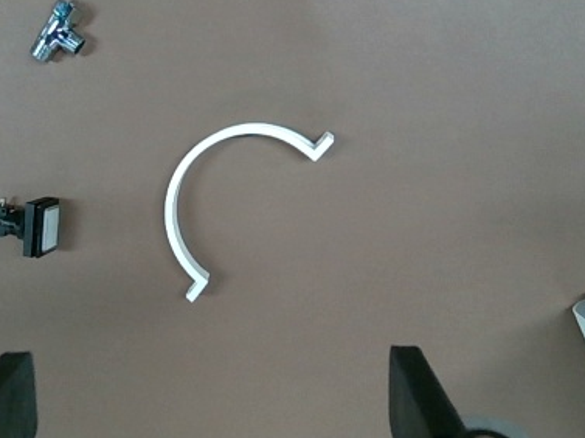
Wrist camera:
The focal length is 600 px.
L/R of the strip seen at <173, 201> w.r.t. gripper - left
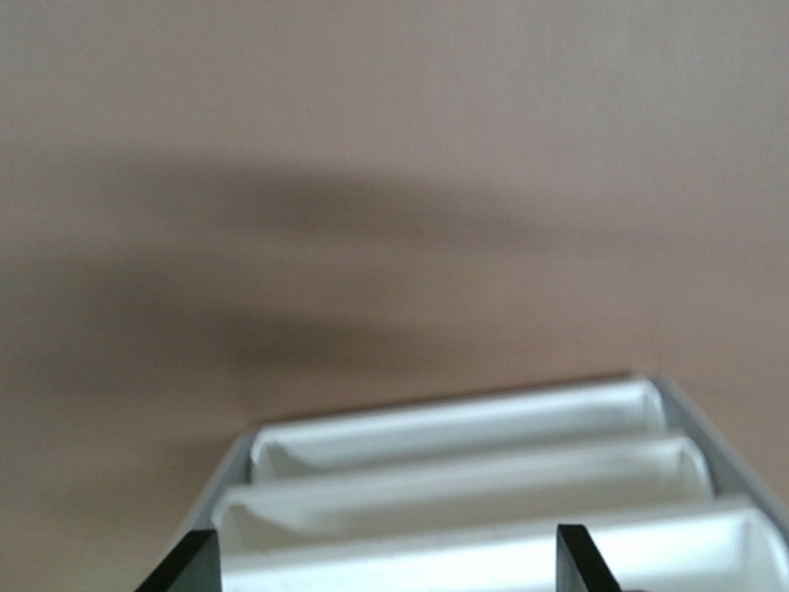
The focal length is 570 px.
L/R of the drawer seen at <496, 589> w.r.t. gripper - right
